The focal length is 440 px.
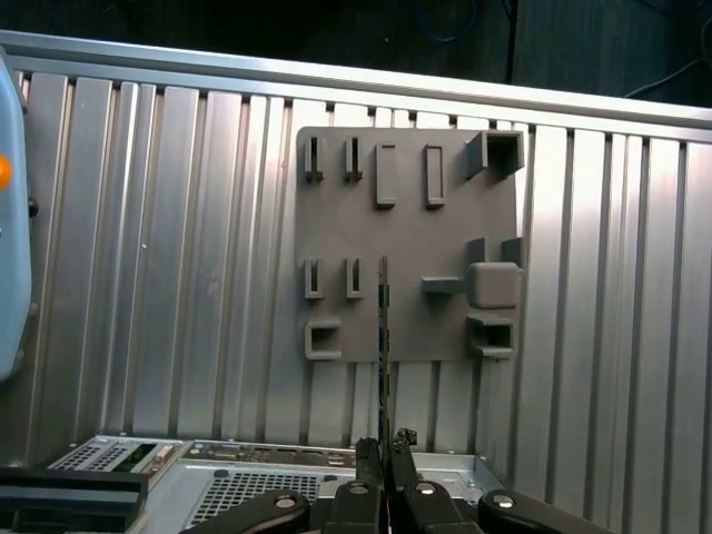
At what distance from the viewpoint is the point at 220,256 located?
40.4 cm

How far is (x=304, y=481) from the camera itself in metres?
0.326

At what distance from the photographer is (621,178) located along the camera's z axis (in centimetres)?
43.6

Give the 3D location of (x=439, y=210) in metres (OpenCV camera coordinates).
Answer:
(0.080, -0.058, 0.414)

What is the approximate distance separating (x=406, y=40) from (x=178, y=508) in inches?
52.24

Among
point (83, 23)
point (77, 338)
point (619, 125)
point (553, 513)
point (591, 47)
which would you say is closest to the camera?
point (553, 513)

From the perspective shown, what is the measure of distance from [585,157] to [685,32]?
1378mm

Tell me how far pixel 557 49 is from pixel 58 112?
4.543 feet

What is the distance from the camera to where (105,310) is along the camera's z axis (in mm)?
397

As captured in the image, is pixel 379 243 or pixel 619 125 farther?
pixel 619 125

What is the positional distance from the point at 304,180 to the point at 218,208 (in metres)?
0.083

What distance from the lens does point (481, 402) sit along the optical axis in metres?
0.419

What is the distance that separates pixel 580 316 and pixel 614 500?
0.594ft

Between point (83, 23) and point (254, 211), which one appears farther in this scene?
point (83, 23)

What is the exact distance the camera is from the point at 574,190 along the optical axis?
0.432 metres

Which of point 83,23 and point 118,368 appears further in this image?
point 83,23

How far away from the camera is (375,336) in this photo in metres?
0.407

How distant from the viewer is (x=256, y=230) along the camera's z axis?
0.408 metres

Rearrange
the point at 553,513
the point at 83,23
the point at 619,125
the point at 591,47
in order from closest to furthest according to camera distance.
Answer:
the point at 553,513 → the point at 619,125 → the point at 83,23 → the point at 591,47

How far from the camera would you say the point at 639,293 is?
43.2 centimetres

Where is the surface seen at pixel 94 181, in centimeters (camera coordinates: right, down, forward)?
(-23.8, -8.3, 39.8)

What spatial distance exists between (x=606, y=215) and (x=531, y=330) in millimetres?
139

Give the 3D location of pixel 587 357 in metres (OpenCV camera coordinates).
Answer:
(0.227, 0.083, 0.426)
